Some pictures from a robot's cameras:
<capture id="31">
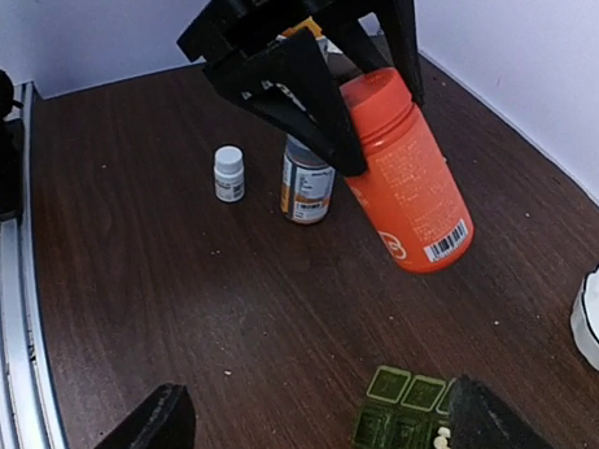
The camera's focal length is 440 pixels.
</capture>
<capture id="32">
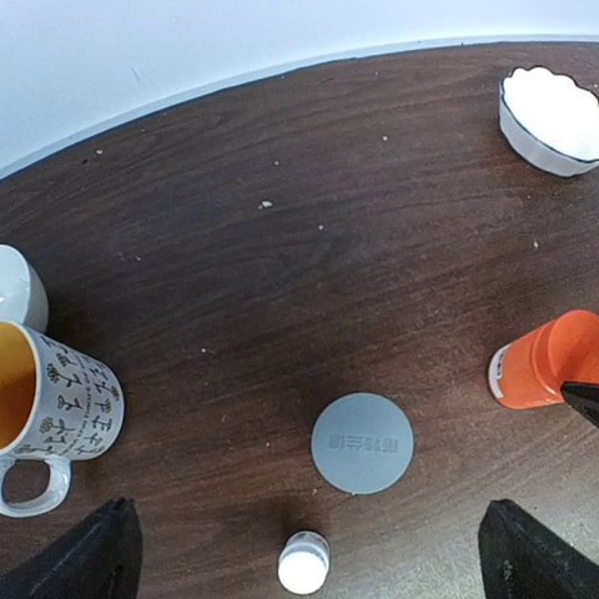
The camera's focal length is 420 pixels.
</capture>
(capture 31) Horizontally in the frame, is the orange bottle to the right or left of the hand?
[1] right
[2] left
1
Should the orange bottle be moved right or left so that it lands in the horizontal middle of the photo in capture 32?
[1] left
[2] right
1
